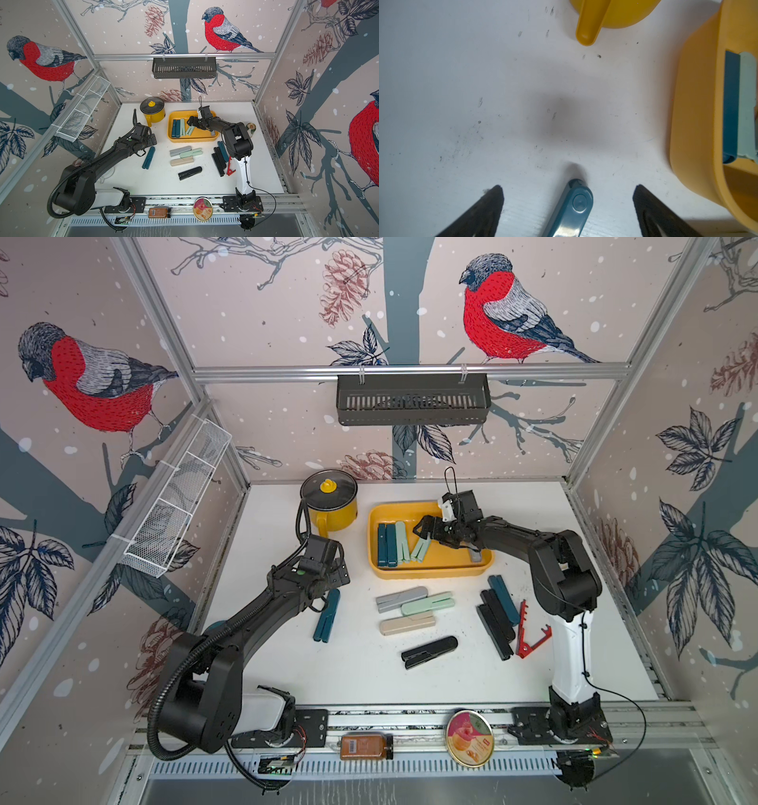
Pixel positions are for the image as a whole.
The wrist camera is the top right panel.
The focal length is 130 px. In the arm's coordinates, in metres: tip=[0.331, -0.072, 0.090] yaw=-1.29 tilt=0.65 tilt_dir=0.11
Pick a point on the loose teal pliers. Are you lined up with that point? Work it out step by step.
Loose teal pliers: pixel (576, 205)
Spot straight below the gripper: (560, 168)
Gap right in the image ≈ 0.015 m
Gap up in the image ≈ -0.030 m
Image right, in the arm's axes = (cos(yaw), sin(yaw)) = (cos(-1.29), sin(-1.29)) = (0.277, -0.961)
Image up, in the arm's axes = (-sin(yaw), cos(yaw)) = (0.961, 0.277)
Move = gap right × image right + gap up × image up = 0.015 × (0.277, -0.961) + (-0.030) × (0.961, 0.277) = (-0.025, -0.023) m
Target = tip + move = (0.331, -0.072) + (-0.025, -0.023) = (0.306, -0.095) m
Length of the move = √((-0.025)² + (-0.023)²) = 0.034 m
Lined up (within 0.02 m)? 0.034 ≥ 0.02, so no
